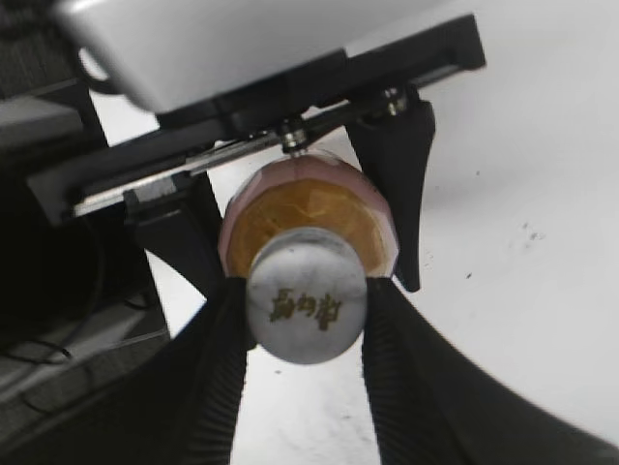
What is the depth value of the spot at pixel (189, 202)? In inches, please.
6.5 inches
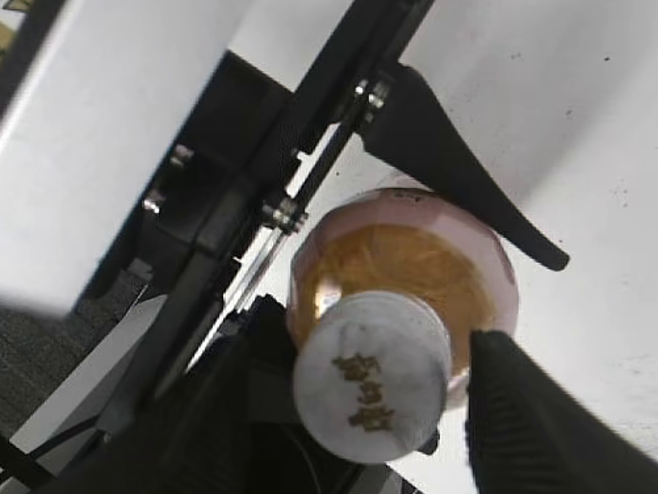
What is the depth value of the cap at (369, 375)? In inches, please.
4.7 inches
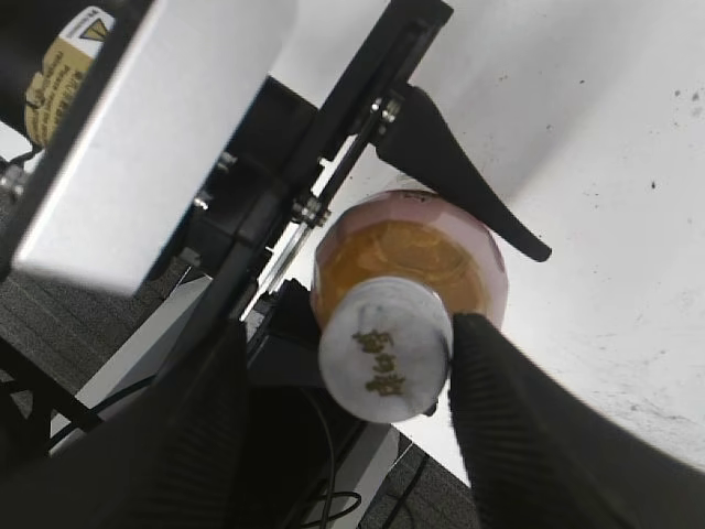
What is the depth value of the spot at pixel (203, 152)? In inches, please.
4.0 inches
